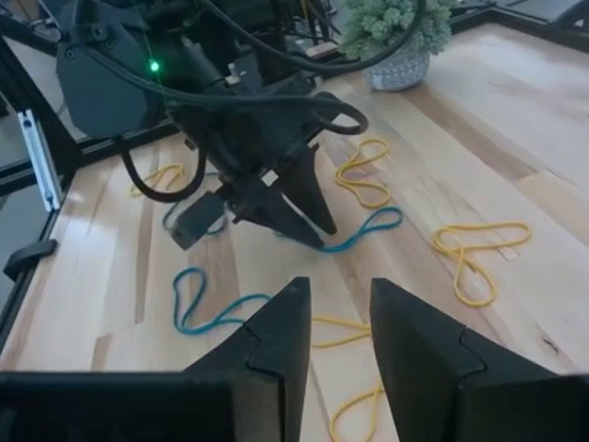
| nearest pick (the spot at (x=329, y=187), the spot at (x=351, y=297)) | The spot at (x=351, y=297). |
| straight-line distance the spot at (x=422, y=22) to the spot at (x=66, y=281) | 503 mm. |
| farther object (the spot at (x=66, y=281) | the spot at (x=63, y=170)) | The spot at (x=63, y=170). |
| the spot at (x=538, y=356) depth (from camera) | 242 mm. |
